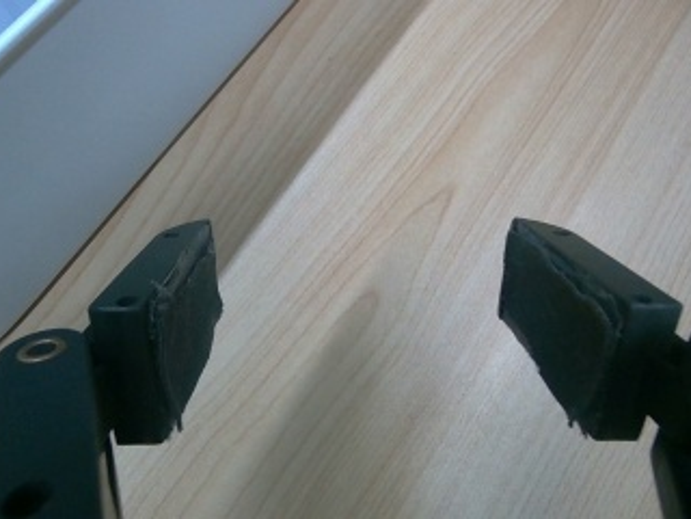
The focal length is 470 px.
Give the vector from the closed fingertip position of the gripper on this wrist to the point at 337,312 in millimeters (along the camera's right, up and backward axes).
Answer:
(-9, -11, -43)

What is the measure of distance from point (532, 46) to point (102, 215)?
0.179 m

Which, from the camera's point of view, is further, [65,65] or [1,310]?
[1,310]

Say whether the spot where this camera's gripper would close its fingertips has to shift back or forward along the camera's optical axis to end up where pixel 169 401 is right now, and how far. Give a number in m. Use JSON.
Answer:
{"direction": "back", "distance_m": 0.042}

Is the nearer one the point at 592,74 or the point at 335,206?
the point at 335,206

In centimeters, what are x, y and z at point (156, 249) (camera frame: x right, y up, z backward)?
(-3.4, 0.2, -8.2)

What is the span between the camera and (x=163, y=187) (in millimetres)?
165

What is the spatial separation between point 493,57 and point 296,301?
0.128 m

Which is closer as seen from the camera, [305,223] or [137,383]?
[137,383]

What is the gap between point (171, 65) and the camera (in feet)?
0.456

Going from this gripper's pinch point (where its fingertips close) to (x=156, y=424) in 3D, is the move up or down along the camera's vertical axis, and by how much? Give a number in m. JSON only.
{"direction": "down", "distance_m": 0.019}

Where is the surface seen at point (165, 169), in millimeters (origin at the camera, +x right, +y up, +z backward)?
(-66, 33, -167)

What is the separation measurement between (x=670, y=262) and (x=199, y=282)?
16.7 cm

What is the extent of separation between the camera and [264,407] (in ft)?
0.477

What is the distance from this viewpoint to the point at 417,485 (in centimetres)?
14.2

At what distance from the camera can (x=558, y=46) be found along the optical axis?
0.196m

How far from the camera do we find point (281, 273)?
0.159m

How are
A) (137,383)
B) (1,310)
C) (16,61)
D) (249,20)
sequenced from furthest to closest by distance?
(249,20), (1,310), (16,61), (137,383)

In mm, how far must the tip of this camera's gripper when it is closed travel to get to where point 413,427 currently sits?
59

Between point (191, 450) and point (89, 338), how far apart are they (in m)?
0.086

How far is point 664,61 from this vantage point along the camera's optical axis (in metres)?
0.197

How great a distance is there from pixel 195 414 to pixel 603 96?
0.193 metres

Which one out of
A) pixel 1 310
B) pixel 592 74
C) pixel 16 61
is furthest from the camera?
pixel 592 74

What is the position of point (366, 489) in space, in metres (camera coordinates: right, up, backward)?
(0.006, -0.069, -0.140)

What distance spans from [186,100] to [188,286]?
0.105 meters

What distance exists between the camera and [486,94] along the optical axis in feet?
0.611

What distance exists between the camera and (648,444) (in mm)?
151
